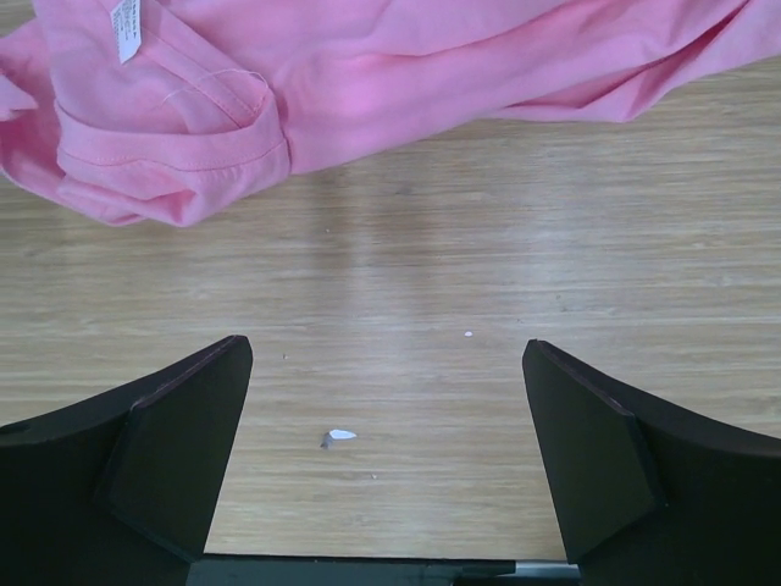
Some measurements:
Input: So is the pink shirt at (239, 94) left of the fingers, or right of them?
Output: left
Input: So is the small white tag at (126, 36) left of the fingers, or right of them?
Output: left
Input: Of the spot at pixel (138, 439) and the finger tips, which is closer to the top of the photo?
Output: the finger tips
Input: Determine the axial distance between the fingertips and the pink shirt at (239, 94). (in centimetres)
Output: 13.7 centimetres
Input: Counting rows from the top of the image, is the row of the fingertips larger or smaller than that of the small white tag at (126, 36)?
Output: larger
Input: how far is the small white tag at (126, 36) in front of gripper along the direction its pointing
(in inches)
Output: 6.2 inches
